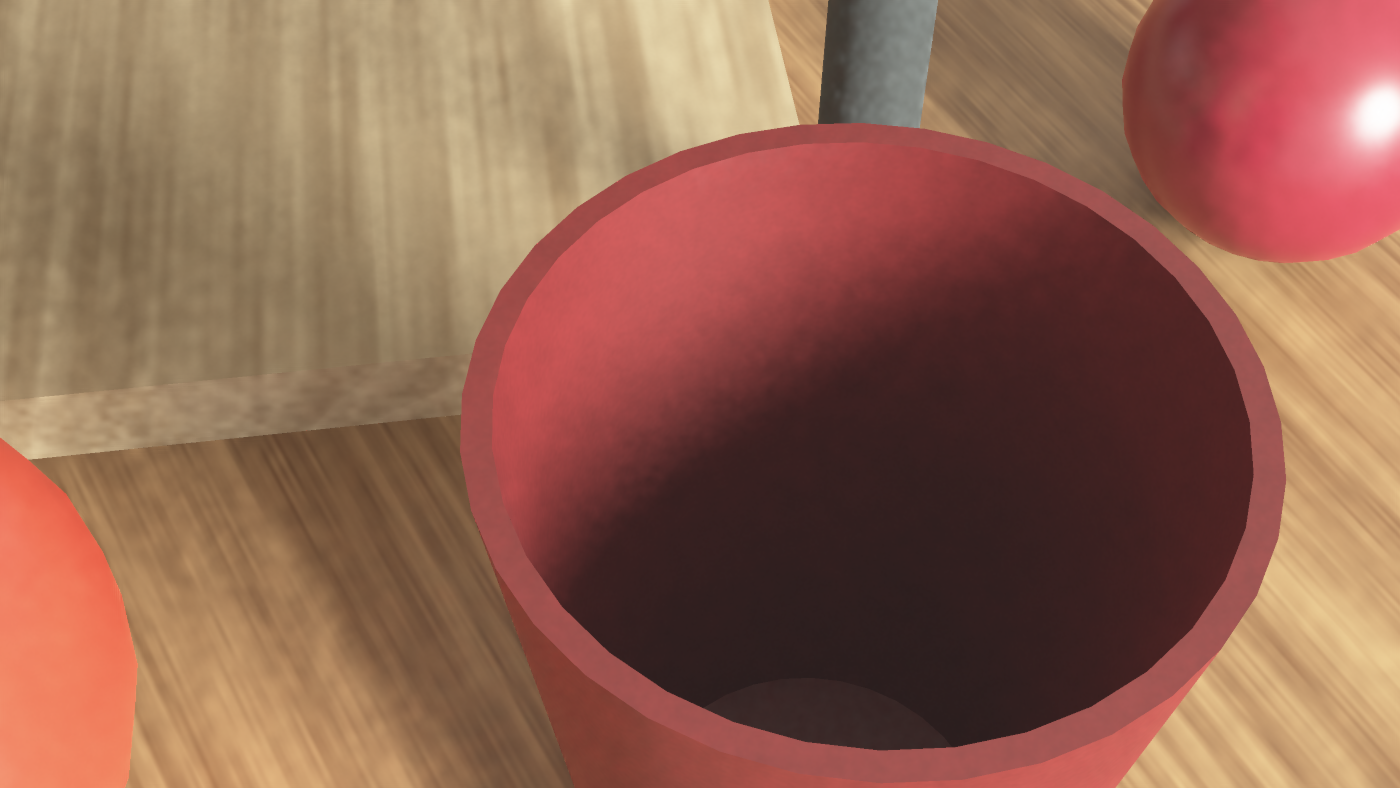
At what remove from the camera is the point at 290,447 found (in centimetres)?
29.8

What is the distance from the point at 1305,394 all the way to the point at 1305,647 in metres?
0.049

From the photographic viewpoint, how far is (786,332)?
0.220 metres

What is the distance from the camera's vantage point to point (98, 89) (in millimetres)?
327

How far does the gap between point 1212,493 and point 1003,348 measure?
37 mm

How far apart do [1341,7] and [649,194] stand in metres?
0.140

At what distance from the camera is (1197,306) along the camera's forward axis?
187 mm

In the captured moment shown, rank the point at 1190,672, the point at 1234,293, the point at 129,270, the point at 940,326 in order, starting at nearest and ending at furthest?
the point at 1190,672 → the point at 940,326 → the point at 129,270 → the point at 1234,293

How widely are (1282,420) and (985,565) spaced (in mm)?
91

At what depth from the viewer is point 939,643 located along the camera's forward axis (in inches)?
9.95

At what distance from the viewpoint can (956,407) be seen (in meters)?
0.224

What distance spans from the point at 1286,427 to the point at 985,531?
92 mm

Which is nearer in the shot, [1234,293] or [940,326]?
[940,326]

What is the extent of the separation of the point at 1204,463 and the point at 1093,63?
7.27 inches

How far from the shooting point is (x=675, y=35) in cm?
33.7

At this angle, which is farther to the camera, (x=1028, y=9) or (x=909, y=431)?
(x=1028, y=9)

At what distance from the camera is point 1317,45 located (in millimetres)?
283

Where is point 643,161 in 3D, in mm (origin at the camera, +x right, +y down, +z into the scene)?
(-10, -40, 317)

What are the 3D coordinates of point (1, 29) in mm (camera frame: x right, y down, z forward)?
(-127, -66, 336)

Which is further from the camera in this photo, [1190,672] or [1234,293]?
[1234,293]

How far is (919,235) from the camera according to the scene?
208 mm

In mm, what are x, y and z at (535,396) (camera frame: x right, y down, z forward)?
(-17, 0, 193)

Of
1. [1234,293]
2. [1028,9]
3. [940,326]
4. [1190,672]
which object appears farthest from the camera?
[1028,9]
